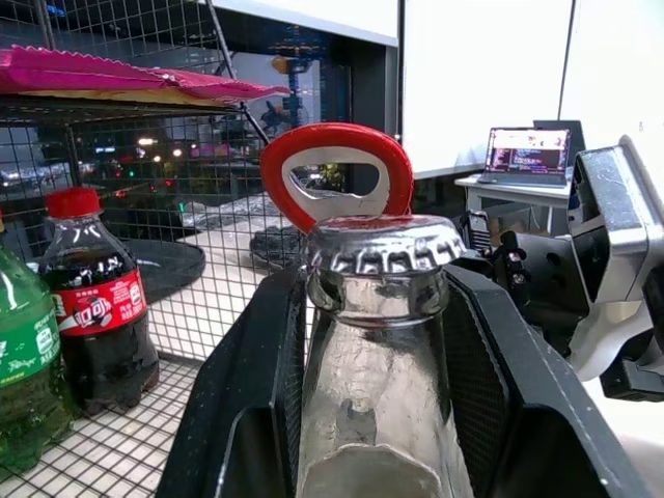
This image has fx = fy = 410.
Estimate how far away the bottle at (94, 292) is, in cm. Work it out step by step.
Real span ≈ 15.5 cm
Edges: (67, 189), (124, 407)
Span in the image = √((124 - 67)² + (407 - 189)²) = 225 px
Depth = focal length × real span / span in the image = 410 × 15.5 / 225 = 28.2 cm
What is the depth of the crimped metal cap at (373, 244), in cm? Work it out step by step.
Real span ≈ 2.9 cm
Edges: (306, 246), (462, 243)
Span in the image = √((462 - 306)² + (246 - 243)²) = 156 px
Depth = focal length × real span / span in the image = 410 × 2.9 / 156 = 7.6 cm
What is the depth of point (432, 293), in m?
0.074
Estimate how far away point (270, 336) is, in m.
0.068
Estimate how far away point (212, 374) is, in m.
0.064
